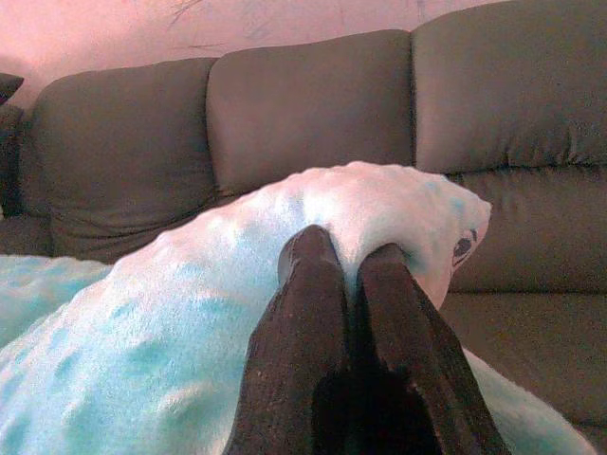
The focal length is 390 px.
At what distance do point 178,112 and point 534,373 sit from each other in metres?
0.93

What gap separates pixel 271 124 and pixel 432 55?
387mm

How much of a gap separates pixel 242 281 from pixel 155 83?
3.305 ft

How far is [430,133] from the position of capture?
85.7cm

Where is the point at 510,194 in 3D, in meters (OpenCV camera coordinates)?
(0.437, -0.067, 0.825)

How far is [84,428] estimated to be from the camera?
3.13 inches

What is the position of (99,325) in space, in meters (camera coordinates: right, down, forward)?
(-0.057, 0.027, 0.105)

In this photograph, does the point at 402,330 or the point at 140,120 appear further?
the point at 140,120

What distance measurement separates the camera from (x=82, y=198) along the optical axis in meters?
1.03

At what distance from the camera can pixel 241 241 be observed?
121 mm

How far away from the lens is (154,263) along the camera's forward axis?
0.12 metres

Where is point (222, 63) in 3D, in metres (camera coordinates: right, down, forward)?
(-0.209, -0.404, 0.957)

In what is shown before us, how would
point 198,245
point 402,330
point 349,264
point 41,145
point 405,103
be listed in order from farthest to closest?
point 41,145 → point 405,103 → point 198,245 → point 349,264 → point 402,330

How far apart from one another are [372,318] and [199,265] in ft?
0.21

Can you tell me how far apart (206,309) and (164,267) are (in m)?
0.03

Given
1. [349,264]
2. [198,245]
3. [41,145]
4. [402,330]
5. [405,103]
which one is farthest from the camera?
[41,145]

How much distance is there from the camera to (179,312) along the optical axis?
0.317 feet

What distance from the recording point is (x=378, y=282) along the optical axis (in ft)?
0.24

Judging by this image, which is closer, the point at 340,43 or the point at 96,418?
the point at 96,418

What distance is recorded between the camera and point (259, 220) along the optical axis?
0.418 ft

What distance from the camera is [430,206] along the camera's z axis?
12.5 cm

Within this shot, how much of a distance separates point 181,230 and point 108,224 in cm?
99.7

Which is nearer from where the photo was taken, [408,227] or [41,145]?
[408,227]
